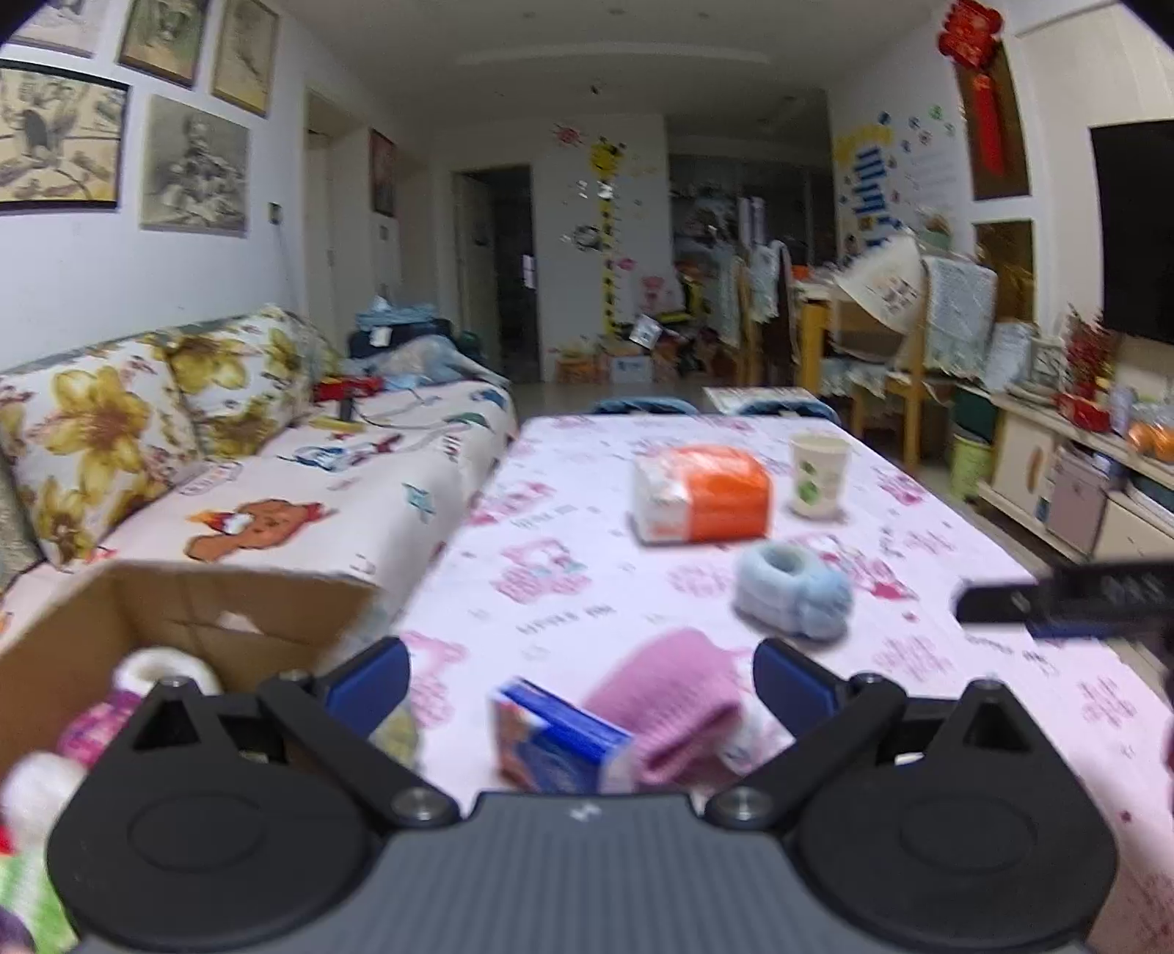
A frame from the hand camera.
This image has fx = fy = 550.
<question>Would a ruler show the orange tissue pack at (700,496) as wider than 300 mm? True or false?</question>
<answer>False.</answer>
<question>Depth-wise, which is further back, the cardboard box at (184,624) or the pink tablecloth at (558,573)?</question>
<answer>The pink tablecloth.</answer>
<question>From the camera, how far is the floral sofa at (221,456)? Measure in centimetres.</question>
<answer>106.9 cm.</answer>
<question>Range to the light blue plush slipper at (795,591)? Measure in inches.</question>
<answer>13.1 in.</answer>
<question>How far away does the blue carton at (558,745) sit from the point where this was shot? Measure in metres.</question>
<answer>0.211 m.</answer>
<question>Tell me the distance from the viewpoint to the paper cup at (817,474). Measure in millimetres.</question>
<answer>497 mm.</answer>
